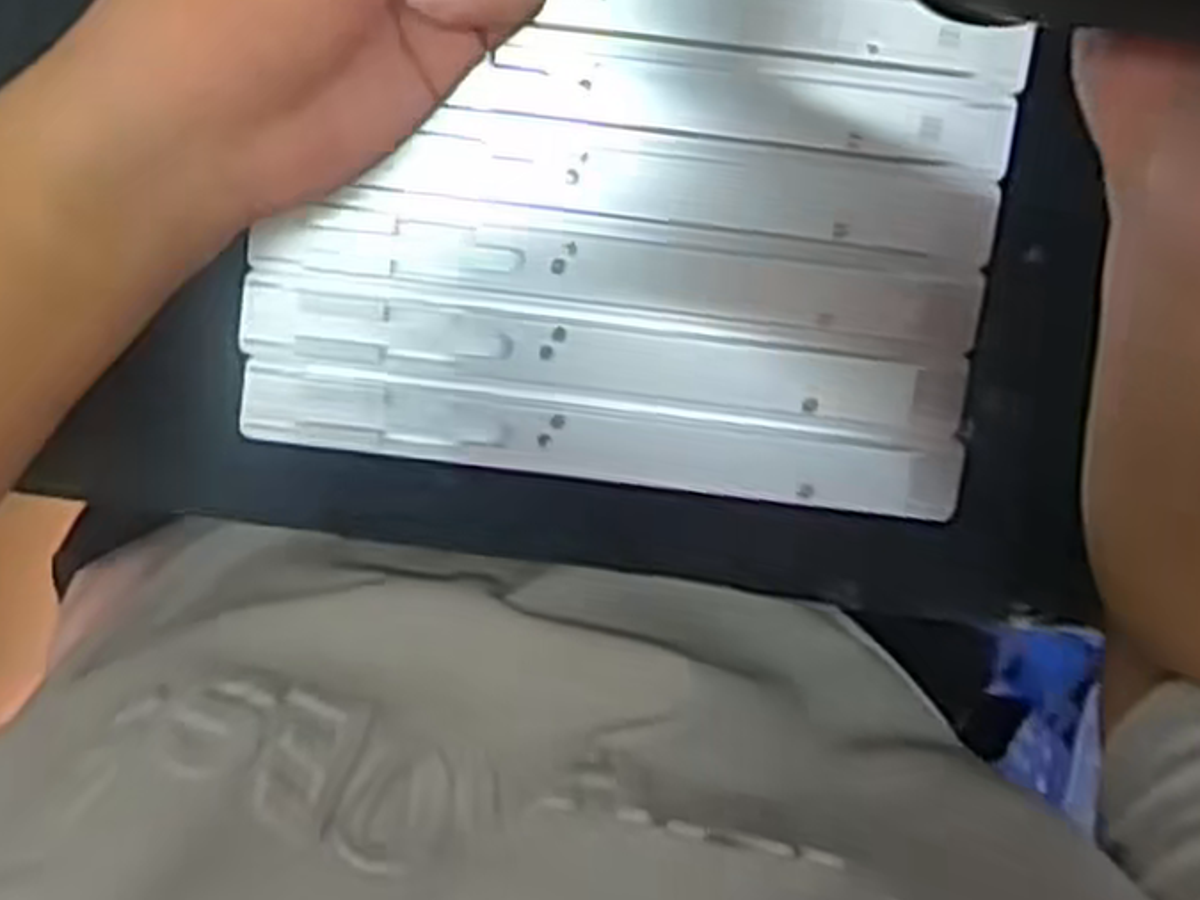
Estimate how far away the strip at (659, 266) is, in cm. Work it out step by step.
Edges: (275, 220), (979, 317)
Actual size ≈ 20.7 cm
Size in pixels = √((979 - 275)² + (317 - 220)²) = 711 px
Focal length ≈ 1350 px
Depth = focal length · actual size / size in pixels = 1350 · 20.7 / 711 = 39.3 cm
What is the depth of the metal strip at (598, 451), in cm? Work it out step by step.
Edges: (240, 401), (957, 487)
Actual size ≈ 21.4 cm
Size in pixels = √((957 - 240)² + (487 - 401)²) = 722 px
Depth = focal length · actual size / size in pixels = 1350 · 21.4 / 722 = 40.0 cm
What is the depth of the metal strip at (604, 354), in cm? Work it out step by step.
Edges: (242, 313), (961, 404)
Actual size ≈ 21.4 cm
Size in pixels = √((961 - 242)² + (404 - 313)²) = 725 px
Depth = focal length · actual size / size in pixels = 1350 · 21.4 / 725 = 39.8 cm
